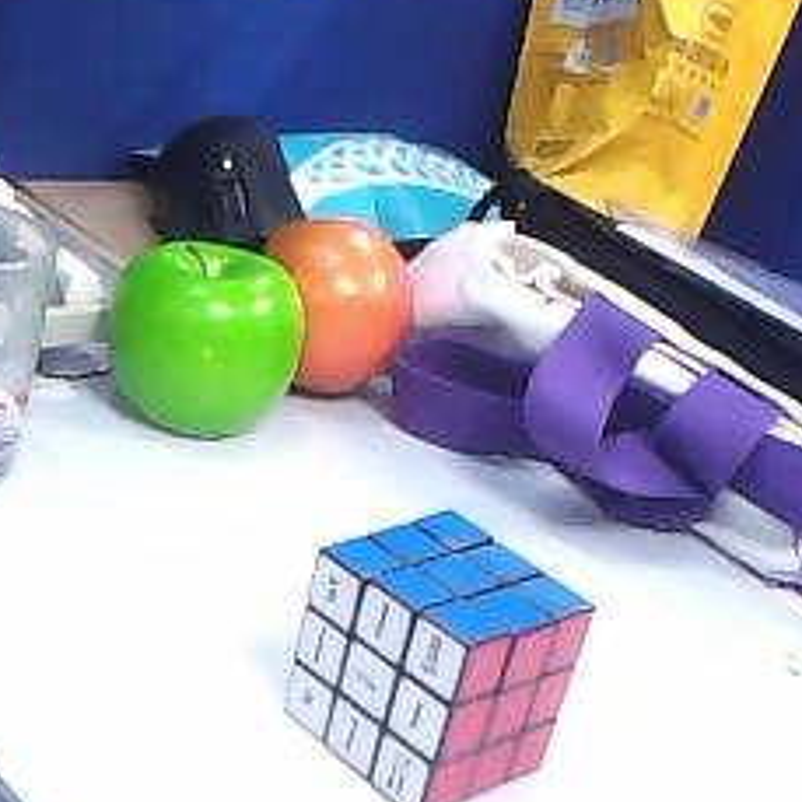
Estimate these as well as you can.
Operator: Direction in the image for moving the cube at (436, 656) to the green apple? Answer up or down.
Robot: Up
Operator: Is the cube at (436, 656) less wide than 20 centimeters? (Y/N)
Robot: Y
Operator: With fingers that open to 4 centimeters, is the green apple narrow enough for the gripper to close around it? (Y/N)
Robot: N
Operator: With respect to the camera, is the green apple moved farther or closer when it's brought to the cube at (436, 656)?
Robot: Closer
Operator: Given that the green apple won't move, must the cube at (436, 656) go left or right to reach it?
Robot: Left
